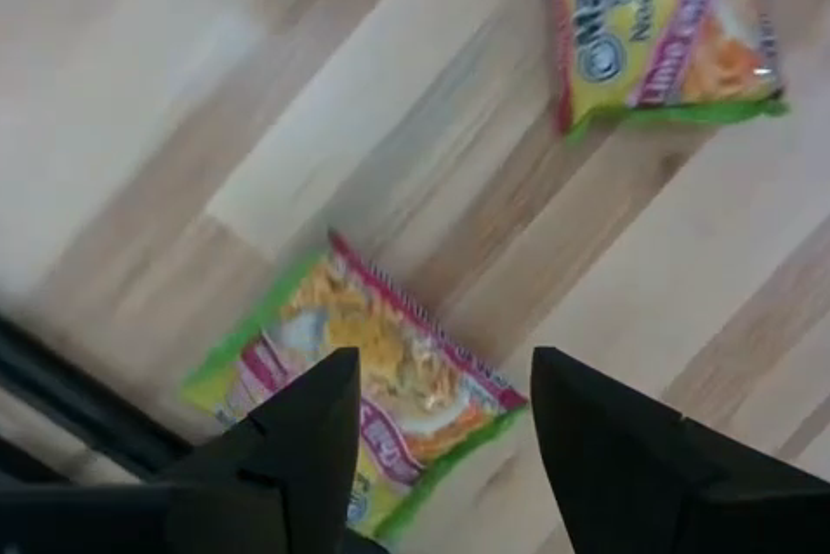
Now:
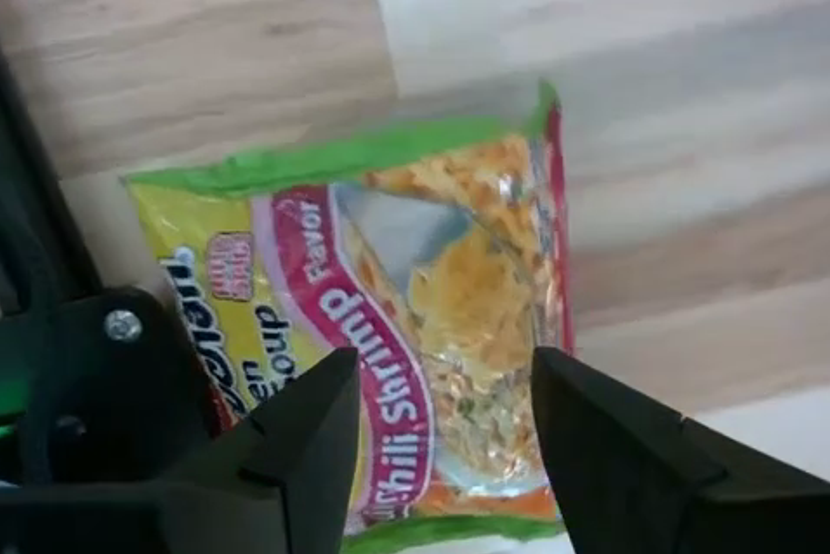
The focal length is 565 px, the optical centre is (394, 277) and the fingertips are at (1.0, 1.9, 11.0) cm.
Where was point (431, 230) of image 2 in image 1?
[312, 324]
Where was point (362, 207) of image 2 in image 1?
[279, 334]
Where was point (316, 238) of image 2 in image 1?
[270, 363]
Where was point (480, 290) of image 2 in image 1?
[352, 336]
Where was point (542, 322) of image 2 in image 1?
[396, 328]
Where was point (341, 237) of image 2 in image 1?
[280, 355]
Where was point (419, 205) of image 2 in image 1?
[301, 318]
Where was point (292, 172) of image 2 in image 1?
[241, 340]
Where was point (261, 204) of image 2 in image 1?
[237, 362]
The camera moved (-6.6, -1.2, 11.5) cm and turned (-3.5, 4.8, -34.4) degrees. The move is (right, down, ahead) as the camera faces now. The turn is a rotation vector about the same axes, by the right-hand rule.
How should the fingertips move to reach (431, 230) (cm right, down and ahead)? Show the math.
Match in image 1: (312, 324)
Lens distortion: small
With the camera's turn undone = (312, 324) rotated by (3.5, -4.8, 34.4) degrees = (263, 223)
Shift in x = 263 - 431 = -168 px
Pixels from centre = 263 - 394 = -131 px
Depth = (focal length · move right - pixels from centre · move ahead) / shift = (565 · (-6.6) - (-131) · 11.5) / (-168) = (-3729 - (-1506.5)) / (-168) = -2222.5 / (-168) = 13.2 cm
Right of the camera = (x - centre x) · depth / focal length = (431 - 394) · 13.2 / 565 = 0.9 cm
Down from the camera = (y - centre y) · depth / focal length = (230 - 277) · 13.2 / 565 = -1.1 cm
Offset = (right, down, depth) - fingertips = (0.9, -1.1, 13.2) - (1.0, 1.9, 11.0) = (-0.1, -3.0, 2.2) cm
Would the fingertips close on that exact spot? no
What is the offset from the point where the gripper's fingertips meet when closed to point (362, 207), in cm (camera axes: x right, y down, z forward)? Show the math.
Match in image 1: (279, 334)
Lens distortion: small
With the camera's turn undone = (279, 334) rotated by (3.5, -4.8, 34.4) degrees = (229, 212)
Shift in x = 229 - 362 = -133 px
Pixels from centre = 229 - 394 = -165 px
Depth = (focal length · move right - pixels from centre · move ahead) / shift = (565 · (-6.6) - (-165) · 11.5) / (-133) = (-3729 - (-1897.5)) / (-133) = -1831.5 / (-133) = 13.8 cm
Right of the camera = (x - centre x) · depth / focal length = (362 - 394) · 13.8 / 565 = -0.8 cm
Down from the camera = (y - centre y) · depth / focal length = (207 - 277) · 13.8 / 565 = -1.7 cm
Offset = (right, down, depth) - fingertips = (-0.8, -1.7, 13.8) - (1.0, 1.9, 11.0) = (-1.8, -3.6, 2.8) cm
Would the fingertips close on that exact spot? no
